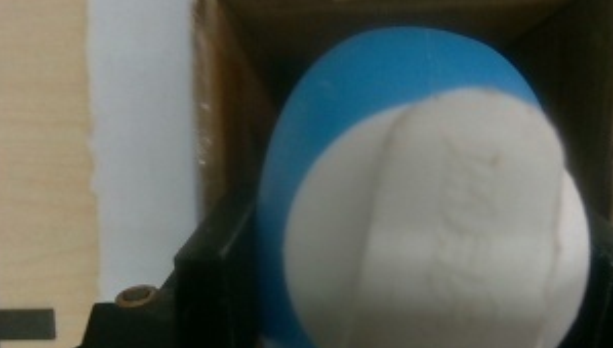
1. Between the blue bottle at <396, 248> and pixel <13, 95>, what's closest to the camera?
the blue bottle at <396, 248>
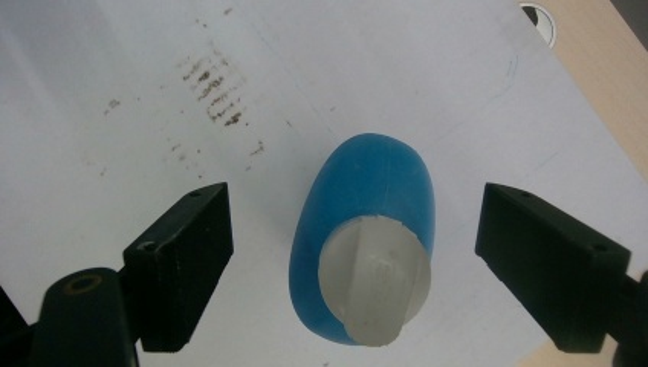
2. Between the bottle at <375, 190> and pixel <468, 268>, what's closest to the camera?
the bottle at <375, 190>
